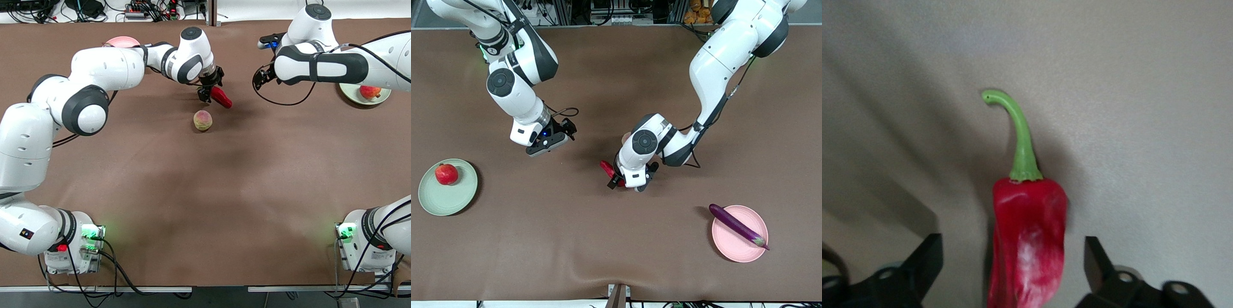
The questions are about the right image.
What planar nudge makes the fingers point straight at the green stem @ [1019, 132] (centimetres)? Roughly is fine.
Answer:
1 centimeter right, 8 centimeters up
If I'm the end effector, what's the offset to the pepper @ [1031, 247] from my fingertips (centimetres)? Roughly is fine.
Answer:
1 centimeter right, 2 centimeters up, 4 centimeters back
